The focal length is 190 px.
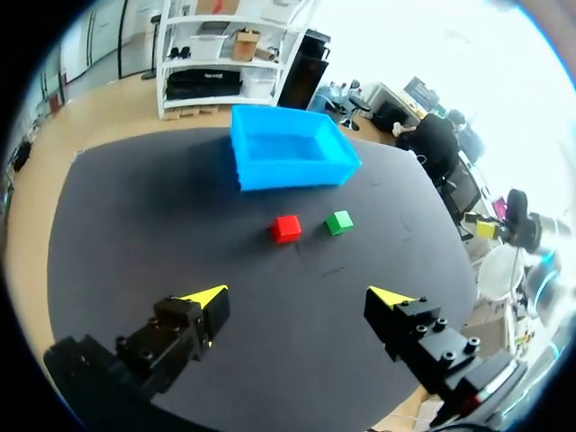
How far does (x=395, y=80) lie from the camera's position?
6.187 feet

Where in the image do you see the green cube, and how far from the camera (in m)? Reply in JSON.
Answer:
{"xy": [339, 222], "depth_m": 0.303}

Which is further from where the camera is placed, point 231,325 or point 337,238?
point 337,238

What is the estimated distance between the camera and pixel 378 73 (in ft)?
5.833

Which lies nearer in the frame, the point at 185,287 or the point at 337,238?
the point at 185,287

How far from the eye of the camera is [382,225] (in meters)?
0.381

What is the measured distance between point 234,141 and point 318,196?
0.620 ft

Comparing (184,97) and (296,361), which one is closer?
(296,361)

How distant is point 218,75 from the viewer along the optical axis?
1257mm

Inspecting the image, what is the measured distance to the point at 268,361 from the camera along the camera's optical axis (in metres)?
0.193

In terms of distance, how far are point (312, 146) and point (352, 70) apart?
7.131 feet

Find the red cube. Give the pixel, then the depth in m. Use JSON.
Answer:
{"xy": [286, 228], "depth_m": 0.266}

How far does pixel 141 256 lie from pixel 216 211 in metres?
0.135

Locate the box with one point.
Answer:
(290, 157)

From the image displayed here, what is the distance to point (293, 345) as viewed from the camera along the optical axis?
0.703ft

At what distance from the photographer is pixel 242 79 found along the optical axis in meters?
1.381

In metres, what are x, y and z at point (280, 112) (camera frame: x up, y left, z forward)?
(0.224, 0.034, 0.350)

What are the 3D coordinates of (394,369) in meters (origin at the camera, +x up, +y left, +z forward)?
(-0.271, -0.178, 0.228)

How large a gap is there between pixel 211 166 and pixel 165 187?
0.305 ft

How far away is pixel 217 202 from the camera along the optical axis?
0.277m
